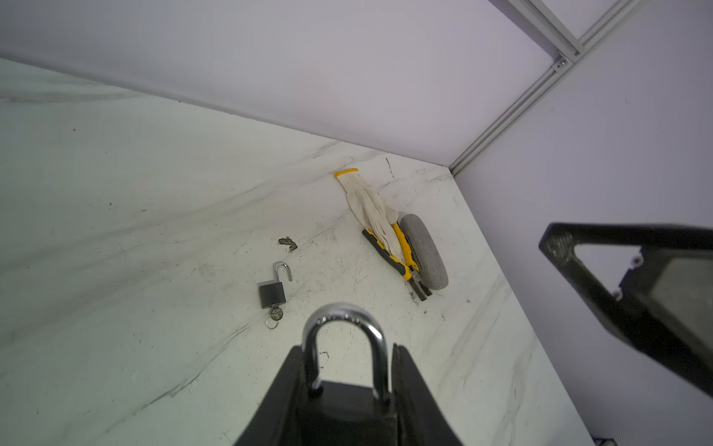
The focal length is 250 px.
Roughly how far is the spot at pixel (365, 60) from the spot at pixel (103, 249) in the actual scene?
19.9in.
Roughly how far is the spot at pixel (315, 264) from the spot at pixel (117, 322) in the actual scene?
9.6in.
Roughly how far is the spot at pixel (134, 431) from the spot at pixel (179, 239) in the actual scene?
7.6in.
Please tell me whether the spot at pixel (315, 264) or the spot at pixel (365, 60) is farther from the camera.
The spot at pixel (365, 60).
